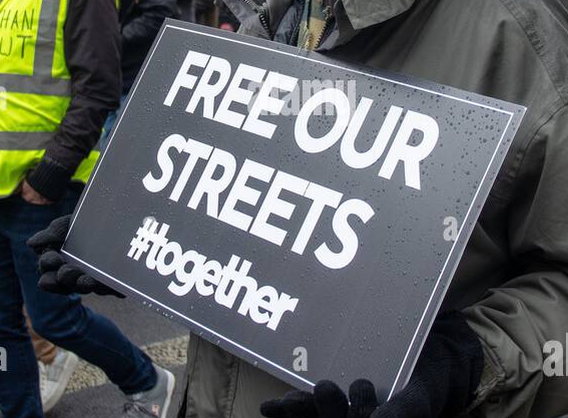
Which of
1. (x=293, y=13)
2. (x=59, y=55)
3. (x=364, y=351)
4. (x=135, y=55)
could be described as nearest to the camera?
(x=364, y=351)

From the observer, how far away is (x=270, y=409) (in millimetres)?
1616

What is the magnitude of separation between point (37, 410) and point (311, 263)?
8.88 ft

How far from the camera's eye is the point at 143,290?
199cm

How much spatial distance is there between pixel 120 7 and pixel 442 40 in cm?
597

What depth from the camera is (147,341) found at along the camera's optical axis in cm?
584

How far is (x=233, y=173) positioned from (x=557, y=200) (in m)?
0.54

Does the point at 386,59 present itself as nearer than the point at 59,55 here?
Yes

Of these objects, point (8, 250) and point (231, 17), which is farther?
point (8, 250)

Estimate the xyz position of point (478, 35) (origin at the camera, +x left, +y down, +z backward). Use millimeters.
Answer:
(-298, -265, -1754)

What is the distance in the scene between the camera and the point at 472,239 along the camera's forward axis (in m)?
1.77

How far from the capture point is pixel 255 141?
1.91 meters

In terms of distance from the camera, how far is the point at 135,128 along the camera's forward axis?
2.13 meters

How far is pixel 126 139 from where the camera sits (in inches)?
84.0

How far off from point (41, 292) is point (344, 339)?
2.47 m

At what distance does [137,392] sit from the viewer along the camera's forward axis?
4479 mm

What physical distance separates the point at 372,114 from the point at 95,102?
236 centimetres

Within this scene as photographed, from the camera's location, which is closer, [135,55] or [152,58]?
[152,58]

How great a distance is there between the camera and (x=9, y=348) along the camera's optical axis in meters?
4.08

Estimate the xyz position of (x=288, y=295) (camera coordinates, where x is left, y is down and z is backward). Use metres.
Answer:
(-0.01, 0.13, -1.79)

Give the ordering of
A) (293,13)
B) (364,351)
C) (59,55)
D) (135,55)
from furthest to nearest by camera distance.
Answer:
(135,55) → (59,55) → (293,13) → (364,351)

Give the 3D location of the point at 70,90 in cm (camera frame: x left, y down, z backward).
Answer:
(75, -41, -404)

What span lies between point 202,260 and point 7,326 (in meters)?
2.33
